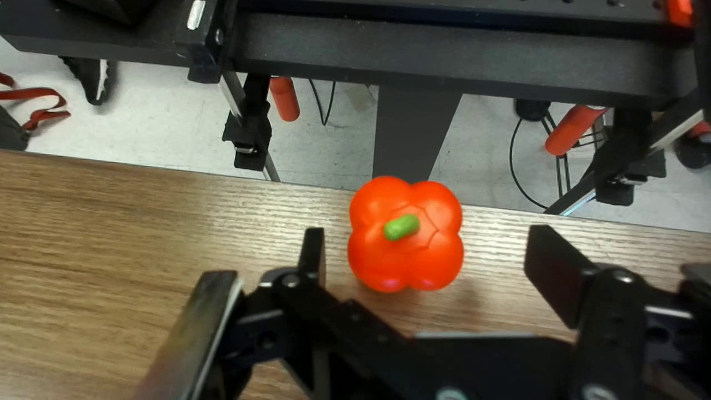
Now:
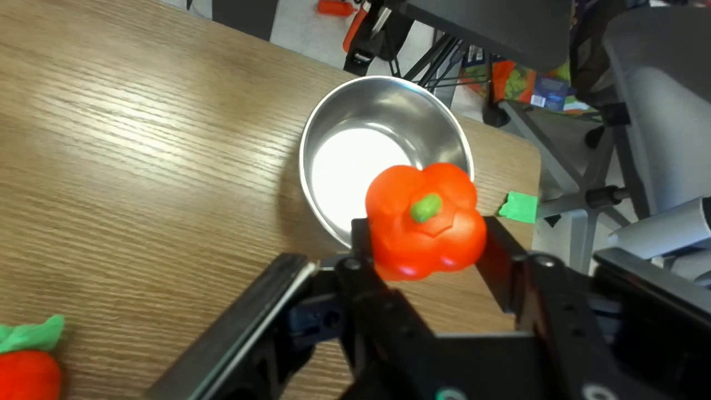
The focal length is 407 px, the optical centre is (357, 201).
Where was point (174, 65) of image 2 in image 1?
hidden
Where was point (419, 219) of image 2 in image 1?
moved
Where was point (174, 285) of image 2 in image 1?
out of view
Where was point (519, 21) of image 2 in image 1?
out of view
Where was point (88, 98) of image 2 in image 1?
hidden
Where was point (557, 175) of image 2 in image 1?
out of view
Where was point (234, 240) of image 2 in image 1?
out of view
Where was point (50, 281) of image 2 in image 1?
out of view
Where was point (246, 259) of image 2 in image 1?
out of view
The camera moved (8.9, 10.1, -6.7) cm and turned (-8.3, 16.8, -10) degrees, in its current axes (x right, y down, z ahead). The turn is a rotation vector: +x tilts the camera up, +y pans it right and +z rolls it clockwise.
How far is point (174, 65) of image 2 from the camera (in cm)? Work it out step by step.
In image 1: hidden, so can't triangulate
Depth by eye ≈ 28.0 cm
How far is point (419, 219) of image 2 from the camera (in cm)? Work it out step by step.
In image 1: it moved, so can't triangulate
Depth by eye ≈ 14.4 cm
